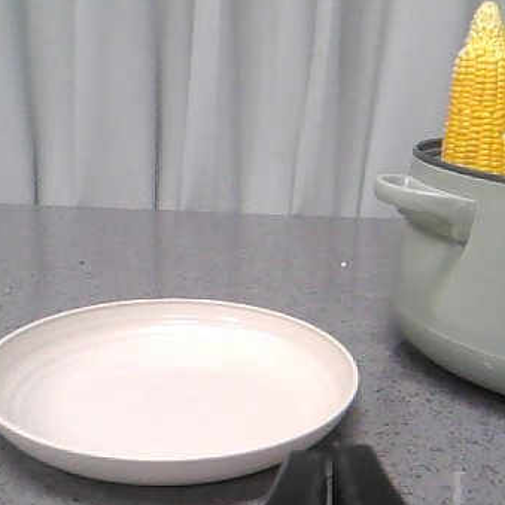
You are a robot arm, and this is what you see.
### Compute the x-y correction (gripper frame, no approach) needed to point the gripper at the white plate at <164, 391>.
83 millimeters to the left, then 120 millimeters down

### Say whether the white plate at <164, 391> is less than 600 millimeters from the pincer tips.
yes

